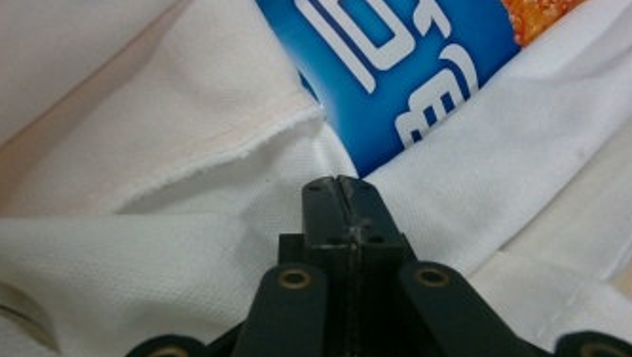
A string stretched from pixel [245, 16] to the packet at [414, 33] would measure 2.0 inches.
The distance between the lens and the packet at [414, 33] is 5.0 inches.
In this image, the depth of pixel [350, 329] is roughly 3.1 inches.
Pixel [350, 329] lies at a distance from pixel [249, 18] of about 3.5 inches.
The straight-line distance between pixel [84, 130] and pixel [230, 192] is 1.9 inches.
